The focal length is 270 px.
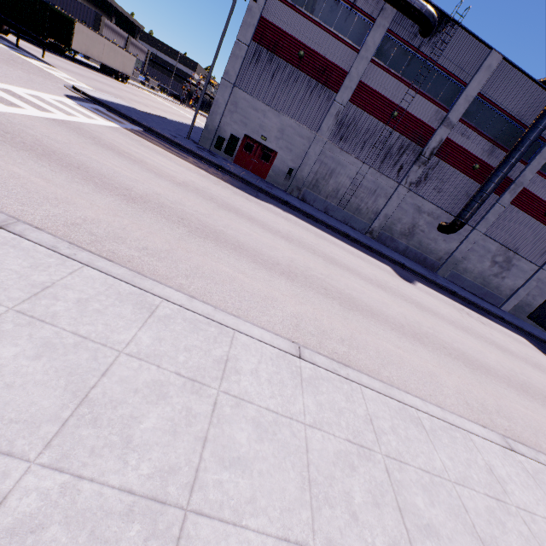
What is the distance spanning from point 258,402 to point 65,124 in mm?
12745

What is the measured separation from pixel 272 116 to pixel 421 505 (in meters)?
23.2

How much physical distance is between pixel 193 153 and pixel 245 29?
9.51 m

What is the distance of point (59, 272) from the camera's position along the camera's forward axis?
3.80 m

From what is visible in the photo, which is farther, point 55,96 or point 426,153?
point 426,153

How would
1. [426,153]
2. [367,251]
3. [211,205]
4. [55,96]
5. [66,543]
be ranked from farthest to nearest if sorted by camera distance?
1. [426,153]
2. [367,251]
3. [55,96]
4. [211,205]
5. [66,543]

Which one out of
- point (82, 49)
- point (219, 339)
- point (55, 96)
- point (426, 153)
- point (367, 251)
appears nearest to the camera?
point (219, 339)

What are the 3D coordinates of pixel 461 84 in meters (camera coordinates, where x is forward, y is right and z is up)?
(19.75, 13.67, 13.67)

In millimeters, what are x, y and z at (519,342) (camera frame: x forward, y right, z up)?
(17844, 16087, -4545)

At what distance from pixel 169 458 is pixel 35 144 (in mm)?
9257

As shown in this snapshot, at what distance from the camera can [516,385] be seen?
33.4 ft

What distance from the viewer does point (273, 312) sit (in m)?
6.18

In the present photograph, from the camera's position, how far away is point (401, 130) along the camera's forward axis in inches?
831

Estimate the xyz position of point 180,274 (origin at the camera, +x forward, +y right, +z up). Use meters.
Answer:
(5.68, -1.93, -0.03)

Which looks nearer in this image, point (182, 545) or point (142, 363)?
point (182, 545)

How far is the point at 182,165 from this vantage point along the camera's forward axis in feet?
46.3

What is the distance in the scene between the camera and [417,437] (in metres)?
4.52

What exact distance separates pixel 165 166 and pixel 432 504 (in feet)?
44.4

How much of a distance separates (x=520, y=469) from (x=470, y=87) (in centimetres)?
2432

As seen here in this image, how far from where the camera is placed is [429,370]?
299 inches

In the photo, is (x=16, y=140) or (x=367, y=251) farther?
(x=367, y=251)

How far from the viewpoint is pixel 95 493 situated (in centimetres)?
212

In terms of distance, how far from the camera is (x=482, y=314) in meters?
20.3
